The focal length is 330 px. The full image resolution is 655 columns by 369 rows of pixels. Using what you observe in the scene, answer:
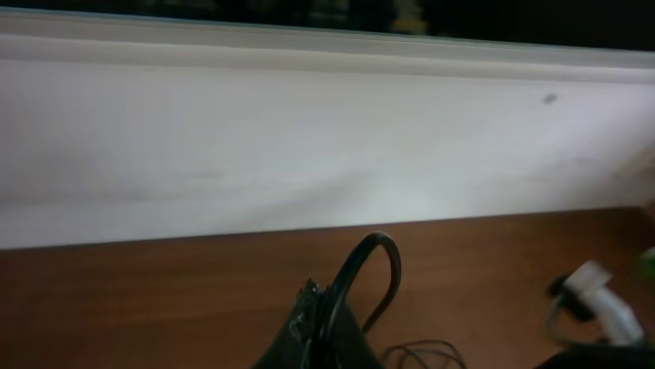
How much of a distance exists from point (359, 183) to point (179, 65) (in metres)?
0.351

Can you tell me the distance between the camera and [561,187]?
29.42 inches

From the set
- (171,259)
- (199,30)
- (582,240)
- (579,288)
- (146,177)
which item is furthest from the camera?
(582,240)

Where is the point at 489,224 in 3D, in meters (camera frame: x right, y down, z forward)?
(0.380, 0.093, 0.779)

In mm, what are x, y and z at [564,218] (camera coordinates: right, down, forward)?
(597, 85, 832)

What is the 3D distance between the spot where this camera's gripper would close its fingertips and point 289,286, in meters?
0.537

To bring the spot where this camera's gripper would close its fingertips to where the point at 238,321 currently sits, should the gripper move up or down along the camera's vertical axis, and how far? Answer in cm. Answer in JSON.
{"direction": "down", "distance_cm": 19.4}

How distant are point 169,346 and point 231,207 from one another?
0.786 ft

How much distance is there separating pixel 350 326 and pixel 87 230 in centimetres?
66.8

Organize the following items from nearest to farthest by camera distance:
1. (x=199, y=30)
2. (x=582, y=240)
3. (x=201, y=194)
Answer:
(x=199, y=30)
(x=201, y=194)
(x=582, y=240)

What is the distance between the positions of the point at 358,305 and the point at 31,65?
56.7 cm

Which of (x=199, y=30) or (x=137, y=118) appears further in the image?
(x=137, y=118)

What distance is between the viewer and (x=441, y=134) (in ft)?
1.783

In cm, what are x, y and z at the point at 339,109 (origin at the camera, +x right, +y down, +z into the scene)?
(1.6, -10.7, 46.9)

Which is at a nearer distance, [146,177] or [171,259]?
[146,177]

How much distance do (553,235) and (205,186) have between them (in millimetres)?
788

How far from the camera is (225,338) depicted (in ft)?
1.749

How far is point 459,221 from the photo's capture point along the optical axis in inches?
30.35

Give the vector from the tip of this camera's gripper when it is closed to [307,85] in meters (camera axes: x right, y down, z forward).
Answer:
(-0.026, -0.162, 0.335)

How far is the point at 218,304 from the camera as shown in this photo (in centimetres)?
56.5

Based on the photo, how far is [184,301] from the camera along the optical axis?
1.839 ft

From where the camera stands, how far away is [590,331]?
0.628 meters

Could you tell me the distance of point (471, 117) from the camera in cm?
52.3

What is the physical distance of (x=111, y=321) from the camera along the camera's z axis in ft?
1.718

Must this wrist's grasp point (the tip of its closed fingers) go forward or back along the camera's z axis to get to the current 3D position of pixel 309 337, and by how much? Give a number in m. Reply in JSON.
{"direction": "back", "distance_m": 0.031}

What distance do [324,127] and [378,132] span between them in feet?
0.282

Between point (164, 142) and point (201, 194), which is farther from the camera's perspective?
point (201, 194)
